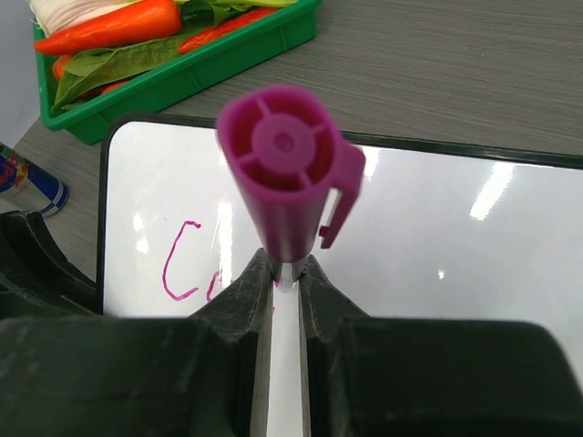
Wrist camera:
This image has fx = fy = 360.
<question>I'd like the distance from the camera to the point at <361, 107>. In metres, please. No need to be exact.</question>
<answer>0.41 m</answer>
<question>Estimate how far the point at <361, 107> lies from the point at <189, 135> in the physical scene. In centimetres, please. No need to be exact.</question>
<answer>26 cm</answer>
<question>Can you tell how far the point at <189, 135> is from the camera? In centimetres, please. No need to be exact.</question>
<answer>21 cm</answer>
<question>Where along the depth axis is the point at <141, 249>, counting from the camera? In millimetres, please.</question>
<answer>225 mm</answer>
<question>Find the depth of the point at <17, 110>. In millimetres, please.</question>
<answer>552 mm</answer>
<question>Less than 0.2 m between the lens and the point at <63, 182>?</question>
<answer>no</answer>
